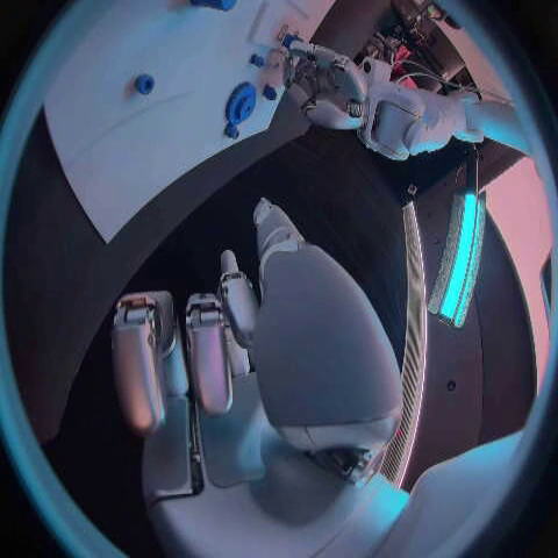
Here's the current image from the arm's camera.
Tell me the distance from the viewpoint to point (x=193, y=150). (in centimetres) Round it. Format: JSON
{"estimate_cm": 19}

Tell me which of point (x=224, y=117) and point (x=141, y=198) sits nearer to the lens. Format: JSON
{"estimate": "point (x=141, y=198)"}

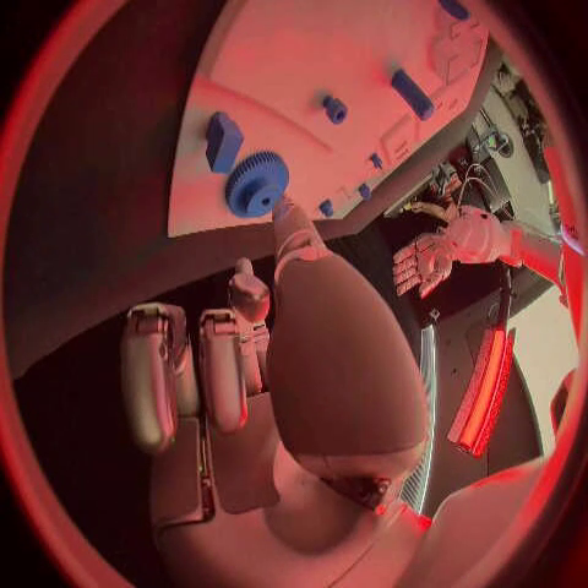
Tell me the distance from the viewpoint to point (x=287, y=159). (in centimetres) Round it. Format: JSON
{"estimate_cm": 14}

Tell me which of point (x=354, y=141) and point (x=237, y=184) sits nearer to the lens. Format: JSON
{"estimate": "point (x=237, y=184)"}

